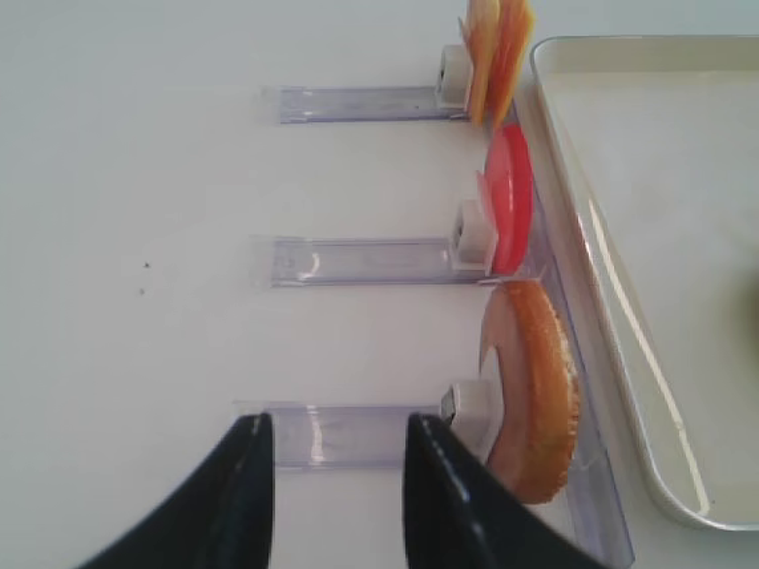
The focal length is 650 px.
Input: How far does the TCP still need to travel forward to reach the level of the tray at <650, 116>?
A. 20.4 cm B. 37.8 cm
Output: B
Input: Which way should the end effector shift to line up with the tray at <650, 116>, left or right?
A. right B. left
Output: A
